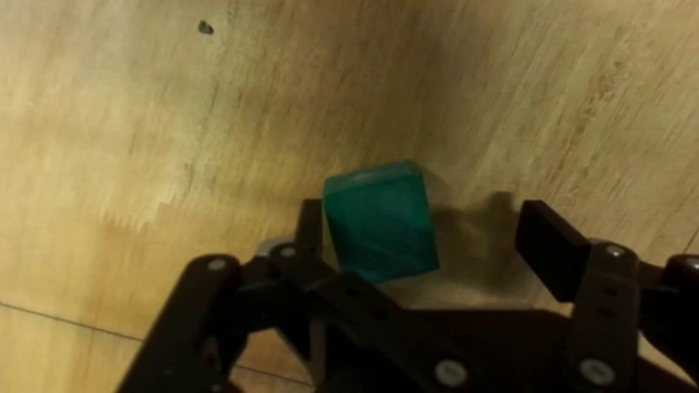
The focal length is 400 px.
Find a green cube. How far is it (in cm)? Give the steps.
Location: (380, 224)
Endpoints: (330, 235), (431, 213)
Apparent span = √((431 − 330)² + (235 − 213)²) = 103 px
Physical span ≈ 3.8 cm
Distance from the camera = focal length × physical span ÷ apparent span = 400 × 3.8 ÷ 103 = 14.8 cm
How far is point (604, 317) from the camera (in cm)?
8.5
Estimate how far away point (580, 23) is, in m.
0.161
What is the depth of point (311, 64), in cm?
16.4
